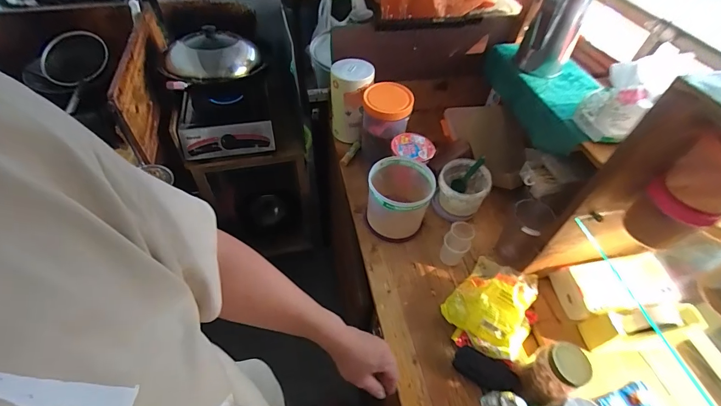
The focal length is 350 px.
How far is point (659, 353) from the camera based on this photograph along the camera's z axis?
0.660m

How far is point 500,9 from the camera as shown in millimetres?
1009

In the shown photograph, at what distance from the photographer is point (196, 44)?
1.138 metres

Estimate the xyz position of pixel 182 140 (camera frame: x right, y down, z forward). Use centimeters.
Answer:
(-56.8, -19.9, 111.2)

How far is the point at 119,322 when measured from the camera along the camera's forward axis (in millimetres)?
200

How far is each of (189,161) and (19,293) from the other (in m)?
1.080

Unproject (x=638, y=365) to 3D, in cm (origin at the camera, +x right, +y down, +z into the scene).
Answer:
(52.2, 30.5, 65.5)

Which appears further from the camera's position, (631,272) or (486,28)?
(486,28)

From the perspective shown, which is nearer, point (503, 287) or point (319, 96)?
point (503, 287)

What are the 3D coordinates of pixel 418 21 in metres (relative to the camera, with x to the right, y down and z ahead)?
(0.156, -0.483, 0.929)

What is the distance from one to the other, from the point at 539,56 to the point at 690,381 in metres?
0.744

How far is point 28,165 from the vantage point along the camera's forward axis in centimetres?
17.3

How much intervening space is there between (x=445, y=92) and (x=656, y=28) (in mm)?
1692

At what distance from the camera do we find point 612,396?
60.2cm

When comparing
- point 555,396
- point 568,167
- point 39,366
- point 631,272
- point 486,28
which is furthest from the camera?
point 486,28

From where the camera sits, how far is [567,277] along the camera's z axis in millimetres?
681

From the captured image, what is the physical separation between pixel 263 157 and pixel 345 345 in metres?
0.808

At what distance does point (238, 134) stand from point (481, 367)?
93.2 centimetres

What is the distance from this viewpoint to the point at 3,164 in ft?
0.540

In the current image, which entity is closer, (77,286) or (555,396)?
(77,286)

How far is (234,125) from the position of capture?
1104 mm

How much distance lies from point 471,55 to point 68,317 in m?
1.113

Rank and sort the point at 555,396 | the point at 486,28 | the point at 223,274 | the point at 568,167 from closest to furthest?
the point at 223,274 → the point at 555,396 → the point at 568,167 → the point at 486,28
